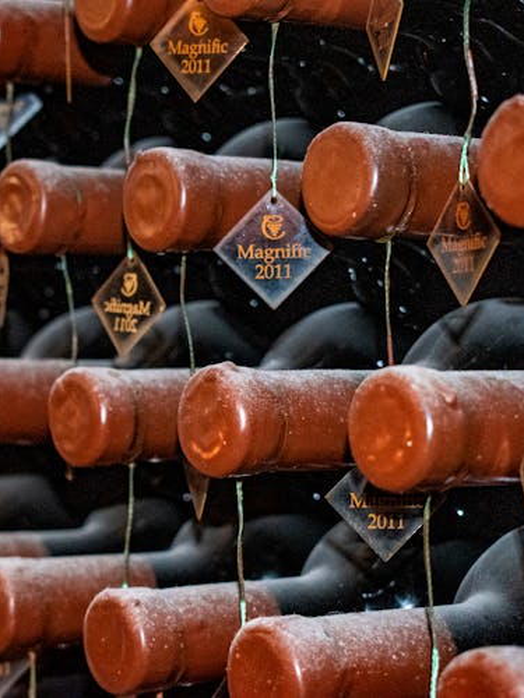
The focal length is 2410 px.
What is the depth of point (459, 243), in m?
0.697
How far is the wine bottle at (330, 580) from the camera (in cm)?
76.3
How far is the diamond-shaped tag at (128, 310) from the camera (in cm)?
84.1
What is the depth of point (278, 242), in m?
0.768
